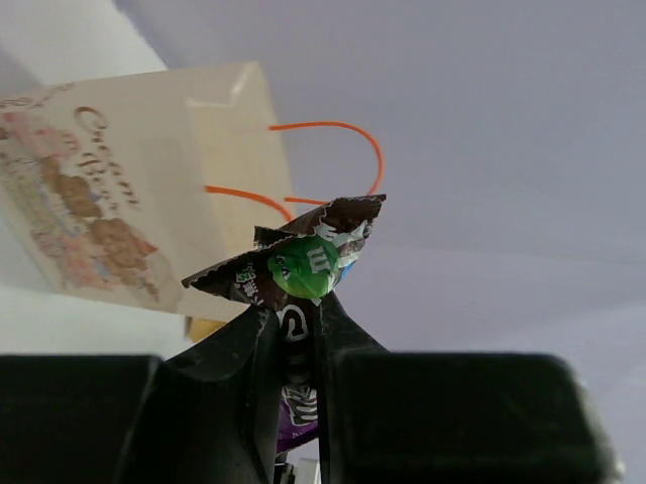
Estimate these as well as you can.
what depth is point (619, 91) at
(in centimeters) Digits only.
48.7
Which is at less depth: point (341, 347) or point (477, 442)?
point (477, 442)
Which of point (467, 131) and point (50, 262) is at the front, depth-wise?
point (50, 262)
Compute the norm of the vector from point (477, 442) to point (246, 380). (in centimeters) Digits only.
4.7
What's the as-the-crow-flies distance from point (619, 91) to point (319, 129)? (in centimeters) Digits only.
41.5
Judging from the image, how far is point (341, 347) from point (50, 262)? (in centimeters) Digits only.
46.3
